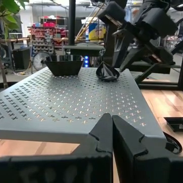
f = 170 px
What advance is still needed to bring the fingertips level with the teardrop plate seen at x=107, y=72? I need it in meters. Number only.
0.235
